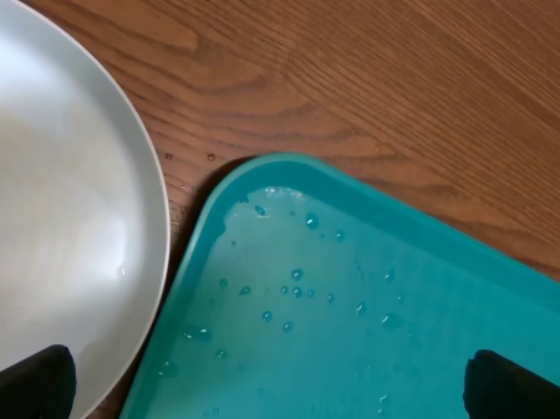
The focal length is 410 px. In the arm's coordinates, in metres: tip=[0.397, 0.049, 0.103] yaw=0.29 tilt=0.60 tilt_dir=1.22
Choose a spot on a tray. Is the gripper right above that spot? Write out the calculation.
Tray: at (339, 300)
Going straight down, the gripper lands at: (184, 298)
Offset right in the image ≈ 0.089 m
Offset up in the image ≈ -0.007 m
Image right, in the arm's axes = (cos(yaw), sin(yaw)) = (cos(0.29), sin(0.29)) = (0.958, 0.286)
Image up, in the arm's axes = (-sin(yaw), cos(yaw)) = (-0.286, 0.958)
Move = offset right × image right + offset up × image up = 0.089 × (0.958, 0.286) + (-0.007) × (-0.286, 0.958) = (0.087, 0.019) m
Goal = tip + move = (0.397, 0.049) + (0.087, 0.019) = (0.484, 0.068) m
Distance to move = √(0.087² + 0.019²) = 0.089 m
Lined up (within 0.02 m)? 0.089 ≥ 0.02, so no
